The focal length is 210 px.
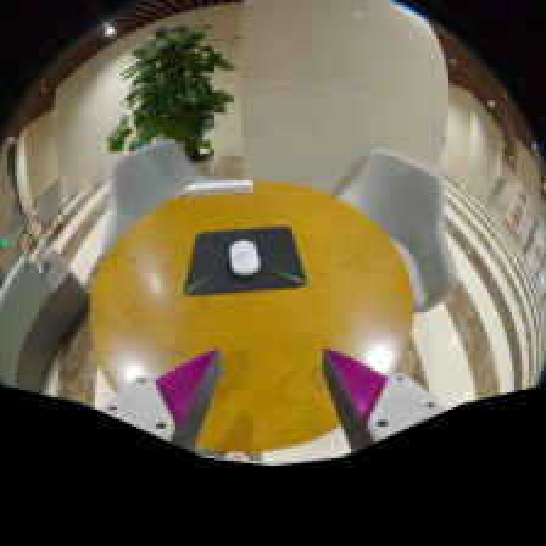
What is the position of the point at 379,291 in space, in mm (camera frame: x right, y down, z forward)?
(227, 41, 419)

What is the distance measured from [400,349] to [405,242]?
95.9cm

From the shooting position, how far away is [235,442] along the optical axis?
0.758 ft

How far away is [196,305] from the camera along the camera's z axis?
39.2cm

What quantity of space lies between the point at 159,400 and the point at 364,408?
3.82 inches

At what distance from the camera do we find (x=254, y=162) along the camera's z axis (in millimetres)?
1060

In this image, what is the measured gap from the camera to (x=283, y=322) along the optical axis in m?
0.372

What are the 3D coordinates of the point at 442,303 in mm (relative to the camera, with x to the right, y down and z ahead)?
(1436, 265, 1365)

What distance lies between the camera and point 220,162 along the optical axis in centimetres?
356.1

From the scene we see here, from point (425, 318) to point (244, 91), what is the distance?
6.143 feet

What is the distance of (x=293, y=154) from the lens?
1.051 m

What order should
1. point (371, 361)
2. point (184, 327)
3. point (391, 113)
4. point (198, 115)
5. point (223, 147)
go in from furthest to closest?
point (223, 147)
point (198, 115)
point (391, 113)
point (184, 327)
point (371, 361)

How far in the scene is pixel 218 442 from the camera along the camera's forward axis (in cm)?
22.8

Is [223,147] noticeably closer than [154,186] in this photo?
No

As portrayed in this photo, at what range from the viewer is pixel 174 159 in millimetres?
1080

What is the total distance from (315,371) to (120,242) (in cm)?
62.1

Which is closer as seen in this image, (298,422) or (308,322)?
(298,422)

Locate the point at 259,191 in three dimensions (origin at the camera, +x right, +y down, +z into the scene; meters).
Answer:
(-0.048, -0.281, 0.704)

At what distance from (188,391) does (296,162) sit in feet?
3.984

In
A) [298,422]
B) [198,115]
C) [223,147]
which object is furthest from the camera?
[223,147]

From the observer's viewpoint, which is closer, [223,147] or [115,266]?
[115,266]

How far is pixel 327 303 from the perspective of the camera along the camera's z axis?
39.9 centimetres

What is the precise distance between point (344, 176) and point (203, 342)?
1225mm
